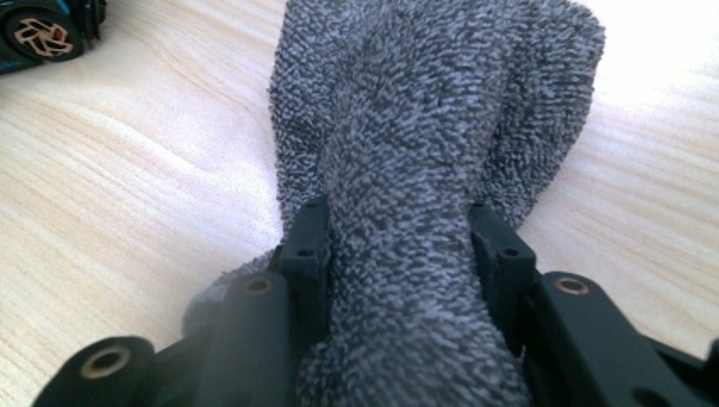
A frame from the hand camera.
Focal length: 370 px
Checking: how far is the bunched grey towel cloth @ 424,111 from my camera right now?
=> around 0.083 m
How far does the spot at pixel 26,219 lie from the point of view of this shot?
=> around 0.120 m
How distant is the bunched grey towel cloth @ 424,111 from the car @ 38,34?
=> around 0.153 m
